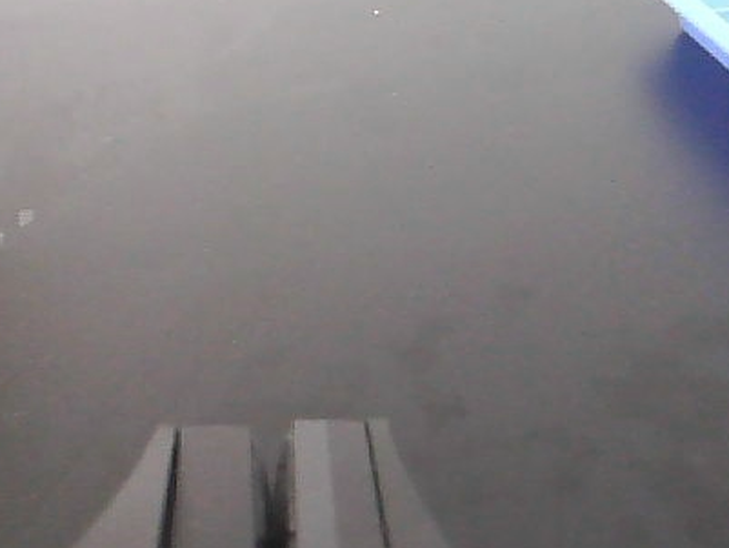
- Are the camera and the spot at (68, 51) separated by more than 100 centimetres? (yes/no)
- No
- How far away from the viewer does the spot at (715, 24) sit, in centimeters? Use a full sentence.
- The spot at (715, 24) lies at roughly 43.6 centimetres from the camera.
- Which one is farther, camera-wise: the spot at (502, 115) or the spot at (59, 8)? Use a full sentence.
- Depth comparison of the spot at (502, 115) and the spot at (59, 8): the farther is the spot at (59, 8).
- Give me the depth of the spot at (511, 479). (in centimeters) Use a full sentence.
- The spot at (511, 479) lies at roughly 26.7 centimetres from the camera.
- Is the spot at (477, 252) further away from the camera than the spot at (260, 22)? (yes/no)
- No
